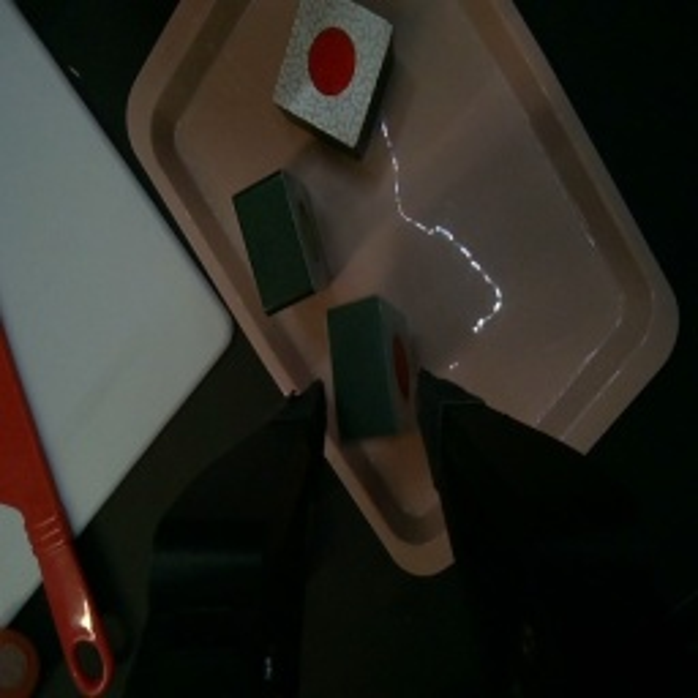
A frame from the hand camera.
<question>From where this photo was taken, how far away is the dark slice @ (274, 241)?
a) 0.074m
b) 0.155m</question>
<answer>b</answer>
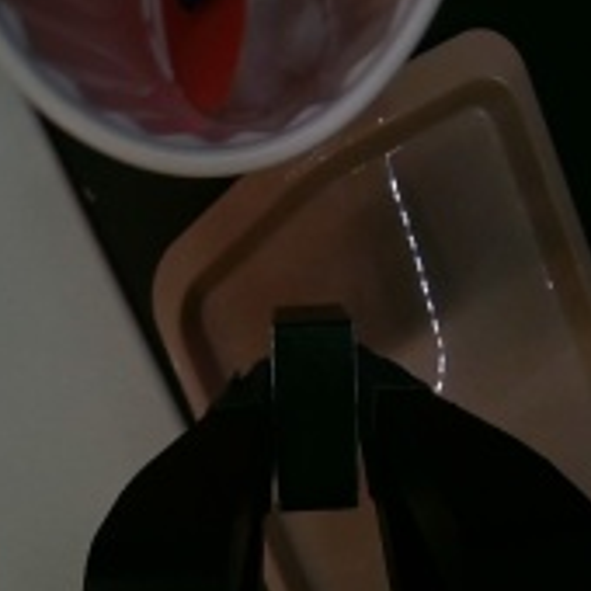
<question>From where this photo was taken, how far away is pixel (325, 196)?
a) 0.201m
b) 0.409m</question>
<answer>a</answer>
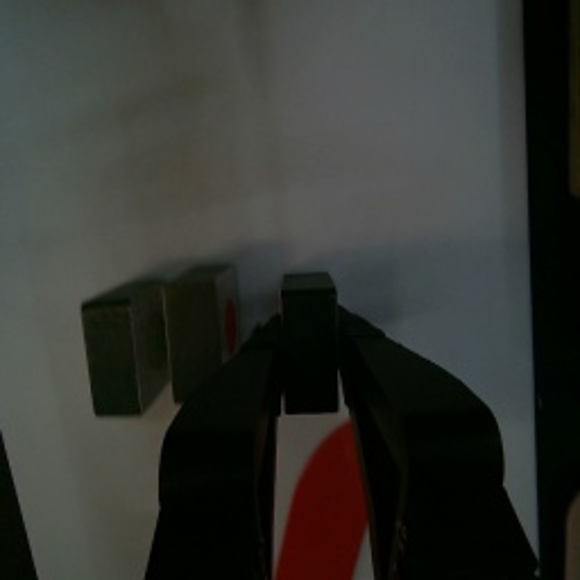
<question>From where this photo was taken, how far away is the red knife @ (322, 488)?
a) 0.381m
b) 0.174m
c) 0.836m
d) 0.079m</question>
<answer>b</answer>
